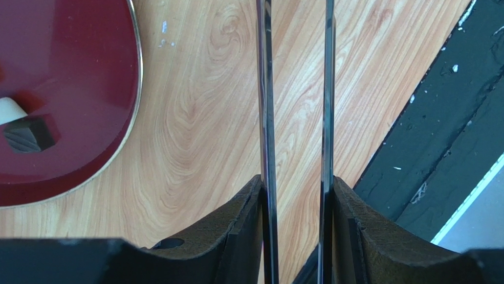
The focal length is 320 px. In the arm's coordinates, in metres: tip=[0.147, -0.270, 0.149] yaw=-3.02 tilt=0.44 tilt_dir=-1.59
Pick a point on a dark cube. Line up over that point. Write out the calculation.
Dark cube: pixel (26, 130)
Going straight down, the gripper lands at: (288, 97)
Offset right in the image ≈ -0.213 m
Offset up in the image ≈ -0.018 m
Image right, in the arm's axes = (cos(yaw), sin(yaw)) = (cos(-3.02), sin(-3.02)) = (-0.993, -0.121)
Image up, in the arm's axes = (-sin(yaw), cos(yaw)) = (0.121, -0.993)
Move = offset right × image right + offset up × image up = -0.213 × (-0.993, -0.121) + (-0.018) × (0.121, -0.993) = (0.209, 0.044) m
New position = tip + move = (0.147, -0.270) + (0.209, 0.044) = (0.356, -0.226) m
Length of the move = √(0.209² + 0.044²) = 0.214 m
Already lined up (within 0.02 m)? 0.214 ≥ 0.02, so no
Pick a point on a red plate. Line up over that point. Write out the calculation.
Red plate: pixel (61, 64)
Going straight down, the gripper lands at: (288, 97)
Offset right in the image ≈ -0.181 m
Offset up in the image ≈ 0.031 m
Image right, in the arm's axes = (cos(yaw), sin(yaw)) = (cos(-3.02), sin(-3.02)) = (-0.993, -0.121)
Image up, in the arm's axes = (-sin(yaw), cos(yaw)) = (0.121, -0.993)
Move = offset right × image right + offset up × image up = -0.181 × (-0.993, -0.121) + 0.031 × (0.121, -0.993) = (0.183, -0.009) m
New position = tip + move = (0.147, -0.270) + (0.183, -0.009) = (0.330, -0.279) m
Length of the move = √(0.183² + (-0.009)²) = 0.183 m
Already lined up (within 0.02 m)? 0.183 ≥ 0.02, so no
